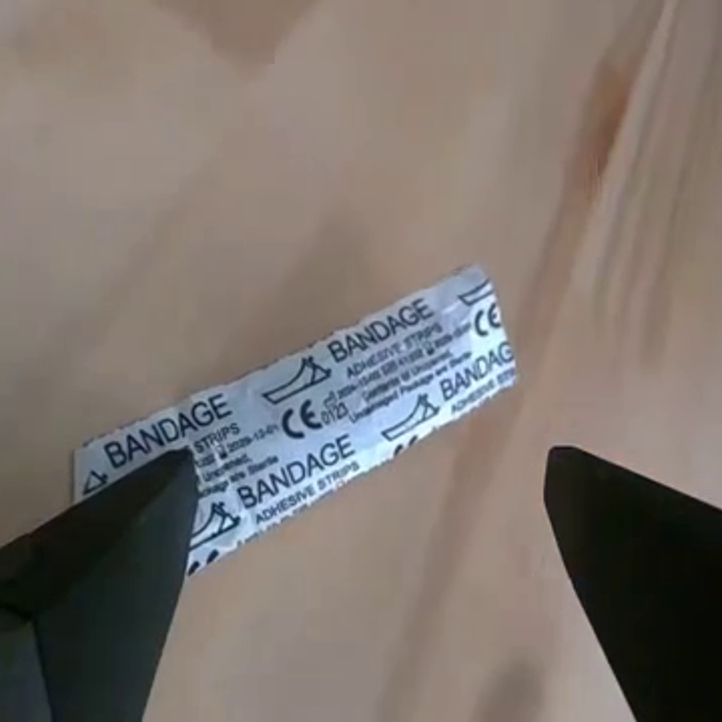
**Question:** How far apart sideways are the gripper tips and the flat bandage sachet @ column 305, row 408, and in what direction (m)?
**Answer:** Left 0.013 metres

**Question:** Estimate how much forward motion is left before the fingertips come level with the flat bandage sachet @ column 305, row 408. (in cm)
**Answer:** 0.9 centimetres

